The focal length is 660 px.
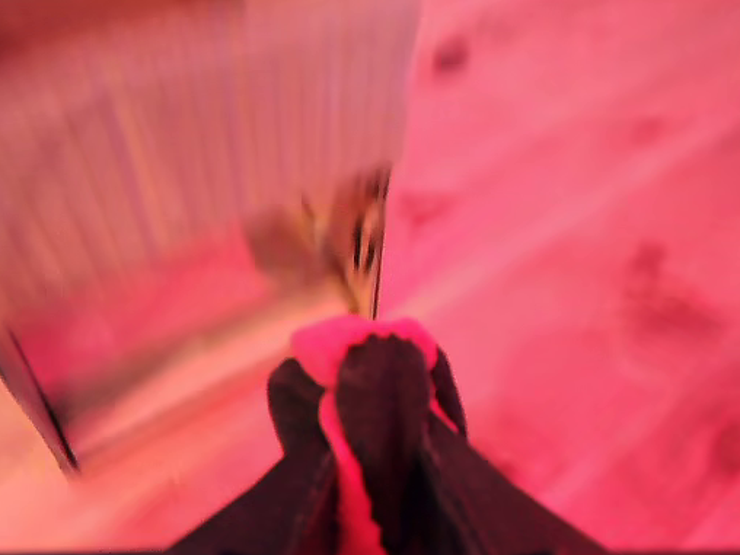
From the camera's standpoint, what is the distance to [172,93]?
17.4 centimetres

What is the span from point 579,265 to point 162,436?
236 millimetres

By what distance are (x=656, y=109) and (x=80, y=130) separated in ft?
1.325

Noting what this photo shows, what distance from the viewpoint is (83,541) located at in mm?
267

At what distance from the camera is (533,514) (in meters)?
0.085

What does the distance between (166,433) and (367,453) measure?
219 mm

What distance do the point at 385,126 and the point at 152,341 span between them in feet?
0.527

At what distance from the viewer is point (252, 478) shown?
0.286 metres

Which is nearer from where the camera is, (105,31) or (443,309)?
(105,31)

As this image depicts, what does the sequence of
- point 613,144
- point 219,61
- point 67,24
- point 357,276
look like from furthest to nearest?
1. point 613,144
2. point 357,276
3. point 67,24
4. point 219,61

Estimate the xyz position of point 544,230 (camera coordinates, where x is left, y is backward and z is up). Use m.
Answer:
(-0.101, -0.384, 0.027)

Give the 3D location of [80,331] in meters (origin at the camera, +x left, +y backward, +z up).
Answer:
(0.139, -0.313, -0.026)

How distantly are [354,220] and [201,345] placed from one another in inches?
3.84

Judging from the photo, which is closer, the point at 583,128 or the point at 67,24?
the point at 67,24

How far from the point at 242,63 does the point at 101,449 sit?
0.189m

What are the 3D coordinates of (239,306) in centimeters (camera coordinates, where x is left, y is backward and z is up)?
(6.5, -32.7, -1.5)

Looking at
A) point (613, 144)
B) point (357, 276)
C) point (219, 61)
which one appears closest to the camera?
point (219, 61)

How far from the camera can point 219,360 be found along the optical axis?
311 millimetres

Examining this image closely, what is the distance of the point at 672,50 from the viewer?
19.80 inches

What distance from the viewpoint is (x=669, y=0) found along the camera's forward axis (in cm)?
54.8

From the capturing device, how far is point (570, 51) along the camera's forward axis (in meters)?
0.495

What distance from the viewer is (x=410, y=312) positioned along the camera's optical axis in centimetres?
34.4

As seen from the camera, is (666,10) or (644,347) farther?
(666,10)
